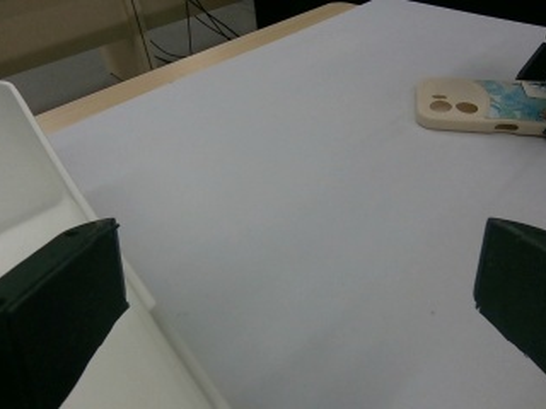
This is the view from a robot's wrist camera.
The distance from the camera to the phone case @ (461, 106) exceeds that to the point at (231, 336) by 13.3 centimetres.
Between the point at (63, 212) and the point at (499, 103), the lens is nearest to the point at (63, 212).
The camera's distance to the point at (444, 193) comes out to 26.9 centimetres.
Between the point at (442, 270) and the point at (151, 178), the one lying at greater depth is the point at (151, 178).
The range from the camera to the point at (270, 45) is 48.9 centimetres.
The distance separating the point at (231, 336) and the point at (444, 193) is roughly 18.1 centimetres.
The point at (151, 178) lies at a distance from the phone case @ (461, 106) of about 27.7 centimetres.
